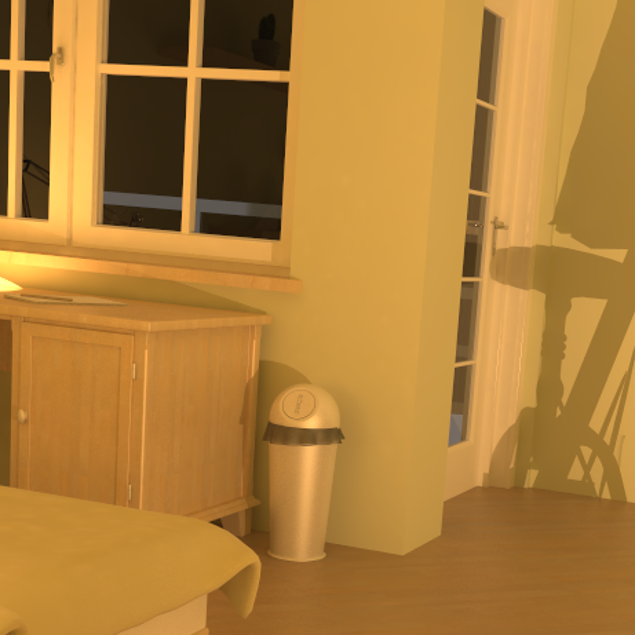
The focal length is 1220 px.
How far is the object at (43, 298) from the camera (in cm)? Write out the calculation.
Opposite edges: (15, 298), (73, 300)
Real size ≈ 17.1 cm
Apparent size = √((73 − 15)² + (300 − 298)²) = 58 px
Depth = focal length × real size / apparent size = 1220 × 17.1 / 58 = 359.7 cm
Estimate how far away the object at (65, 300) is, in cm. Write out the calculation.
Opposite edges: (8, 298), (124, 302)
Real size ≈ 35.5 cm
Apparent size = √((124 − 8)² + (302 − 298)²) = 116 px
Depth = focal length × real size / apparent size = 1220 × 35.5 / 116 = 373.4 cm
